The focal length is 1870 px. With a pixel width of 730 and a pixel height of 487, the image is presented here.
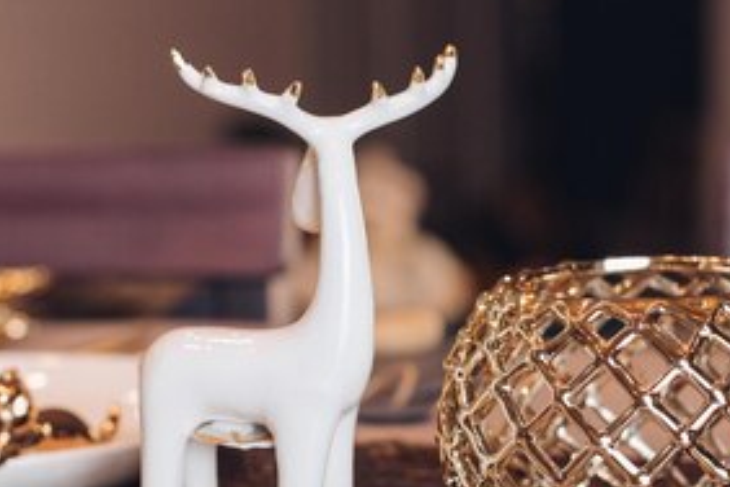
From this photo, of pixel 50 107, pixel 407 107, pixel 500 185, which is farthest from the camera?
pixel 500 185

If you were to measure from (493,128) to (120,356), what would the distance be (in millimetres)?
6648

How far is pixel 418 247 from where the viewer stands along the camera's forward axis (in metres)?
1.87

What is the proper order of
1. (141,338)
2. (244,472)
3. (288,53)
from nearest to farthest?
1. (244,472)
2. (141,338)
3. (288,53)

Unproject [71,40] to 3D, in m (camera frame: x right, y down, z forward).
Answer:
(-0.69, -0.48, 4.39)

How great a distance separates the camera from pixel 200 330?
0.77 m

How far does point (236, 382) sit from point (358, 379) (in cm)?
5

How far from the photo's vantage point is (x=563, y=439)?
0.75 m

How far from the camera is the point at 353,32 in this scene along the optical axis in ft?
21.6

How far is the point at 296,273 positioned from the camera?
1858 millimetres

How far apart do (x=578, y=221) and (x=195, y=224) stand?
21.0 ft

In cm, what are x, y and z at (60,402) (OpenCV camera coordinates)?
(-18, 9, 111)

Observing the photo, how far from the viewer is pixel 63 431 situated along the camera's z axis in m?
1.02

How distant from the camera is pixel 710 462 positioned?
28.4 inches

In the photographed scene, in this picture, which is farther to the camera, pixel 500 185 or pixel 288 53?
pixel 500 185

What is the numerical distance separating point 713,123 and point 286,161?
471 centimetres

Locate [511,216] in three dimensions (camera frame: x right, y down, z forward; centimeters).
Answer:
(42, -8, 532)

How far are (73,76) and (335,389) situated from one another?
12.3 ft

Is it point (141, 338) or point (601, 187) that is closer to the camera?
point (141, 338)

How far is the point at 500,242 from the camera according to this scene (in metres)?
4.55

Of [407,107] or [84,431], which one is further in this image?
[84,431]

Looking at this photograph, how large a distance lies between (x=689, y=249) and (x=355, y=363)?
591cm

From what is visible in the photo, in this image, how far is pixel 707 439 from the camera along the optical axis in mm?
727
